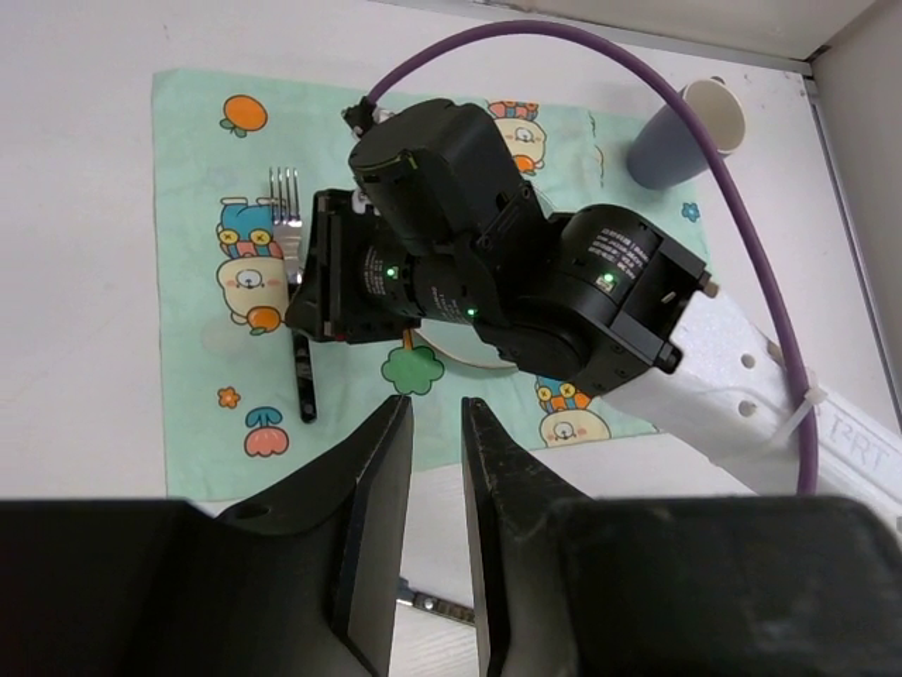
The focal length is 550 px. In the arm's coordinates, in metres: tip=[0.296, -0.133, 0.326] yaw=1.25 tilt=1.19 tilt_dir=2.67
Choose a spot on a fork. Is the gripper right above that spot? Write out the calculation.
Fork: pixel (283, 177)
Where the gripper would land: (315, 470)
Error right in the image ≈ -0.042 m
Error up in the image ≈ 0.248 m
Image right, in the arm's axes = (cos(yaw), sin(yaw)) = (cos(1.25), sin(1.25)) = (0.315, 0.949)
Image up, in the arm's axes = (-sin(yaw), cos(yaw)) = (-0.949, 0.315)
Move = error right × image right + error up × image up = -0.042 × (0.315, 0.949) + 0.248 × (-0.949, 0.315) = (-0.249, 0.038) m
Goal = tip + move = (0.296, -0.133) + (-0.249, 0.038) = (0.047, -0.095) m
Distance to move = √((-0.249)² + 0.038²) = 0.252 m
Lined up (within 0.02 m)? 0.252 ≥ 0.02, so no
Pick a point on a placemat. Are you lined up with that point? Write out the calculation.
Placemat: pixel (227, 127)
Where the gripper would land: (315, 470)
Error right in the image ≈ -0.093 m
Error up in the image ≈ 0.286 m
Image right, in the arm's axes = (cos(yaw), sin(yaw)) = (cos(1.25), sin(1.25)) = (0.315, 0.949)
Image up, in the arm's axes = (-sin(yaw), cos(yaw)) = (-0.949, 0.315)
Move = error right × image right + error up × image up = -0.093 × (0.315, 0.949) + 0.286 × (-0.949, 0.315) = (-0.301, 0.002) m
Goal = tip + move = (0.296, -0.133) + (-0.301, 0.002) = (-0.005, -0.131) m
Distance to move = √((-0.301)² + 0.002²) = 0.301 m
Lined up (within 0.02 m)? 0.301 ≥ 0.02, so no
